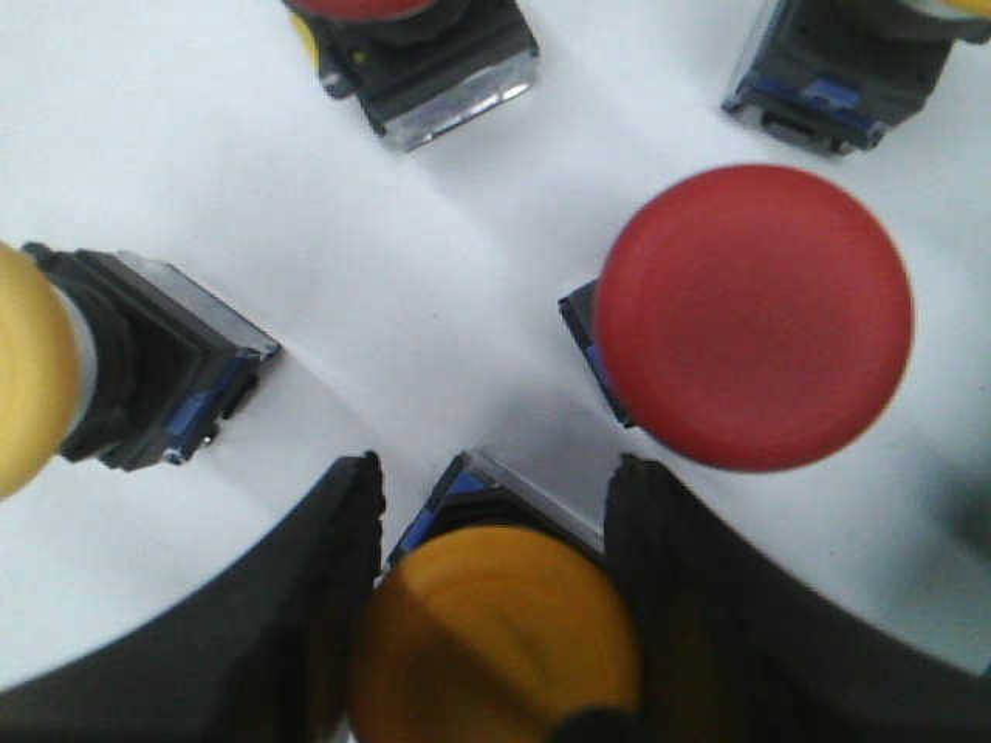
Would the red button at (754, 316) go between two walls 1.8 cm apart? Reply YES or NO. NO.
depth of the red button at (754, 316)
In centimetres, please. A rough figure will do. 9 cm.
